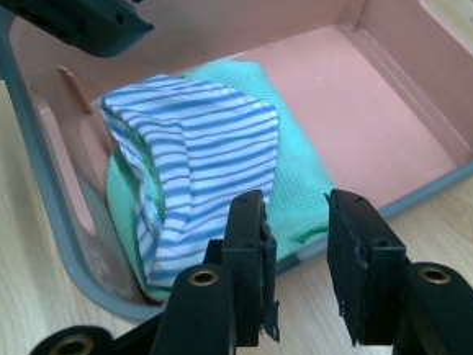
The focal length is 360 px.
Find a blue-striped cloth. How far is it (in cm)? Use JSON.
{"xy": [205, 126], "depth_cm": 21.4}
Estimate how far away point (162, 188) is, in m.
0.19
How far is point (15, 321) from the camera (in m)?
0.19
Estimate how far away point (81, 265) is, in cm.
11.6
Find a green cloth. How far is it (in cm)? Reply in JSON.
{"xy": [297, 206], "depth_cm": 20.2}
